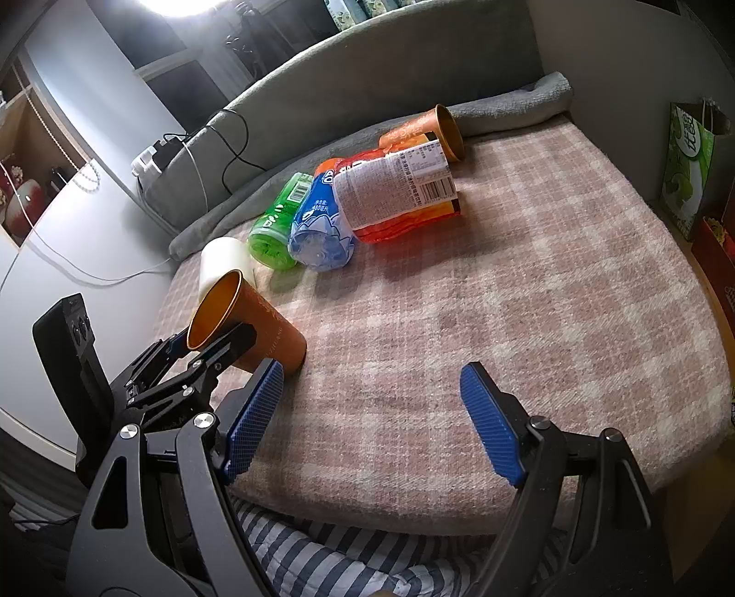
- does the spot at (163, 309) exceed 20 cm in distance from the camera
Options: Yes | No
- Yes
- I'd like to know which is nearer the camera: the spot at (217, 223) or the spot at (576, 297).
Options: the spot at (217, 223) | the spot at (576, 297)
- the spot at (576, 297)
- What depth would a depth sensor at the camera report for the spot at (471, 221)?
Options: 23.7 cm | 11.8 cm
- 23.7 cm
- Give me the direct distance from the spot at (477, 415) to the spot at (217, 223).
Options: 57.2 cm | 104.9 cm
- 57.2 cm
- What's the range from the camera to the spot at (477, 415)?
Options: 9.3 cm | 6.1 cm
- 9.3 cm
- Could you estimate how far the spot at (590, 237) is from the camera?
Options: 16.6 cm | 32.9 cm | 46.4 cm | 23.4 cm
- 16.6 cm
- How far is the spot at (544, 340) from me, looking through this camera?
Options: 14.9 cm | 7.5 cm
- 14.9 cm
